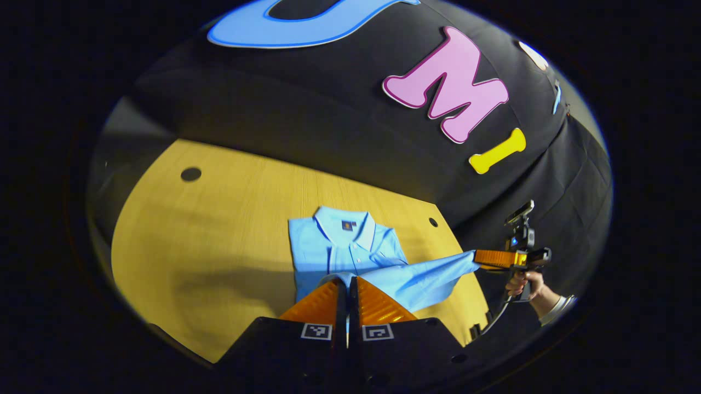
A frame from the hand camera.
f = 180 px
Camera-to-light blue polo shirt at (350, 246) range? About 39.0 cm.
distance from the yellow wooden table at (219, 230) to the light blue polo shirt at (350, 246)? My estimate is 28.5 cm.
depth from camera for the yellow wooden table at (219, 230) 26.0 cm or so.
